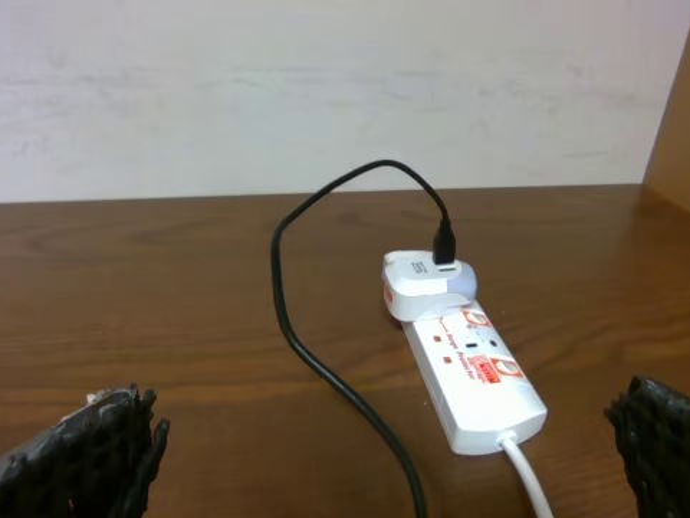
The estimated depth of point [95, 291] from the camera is 42.9 cm.
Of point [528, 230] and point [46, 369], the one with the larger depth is point [528, 230].
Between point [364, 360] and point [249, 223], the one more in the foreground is point [364, 360].
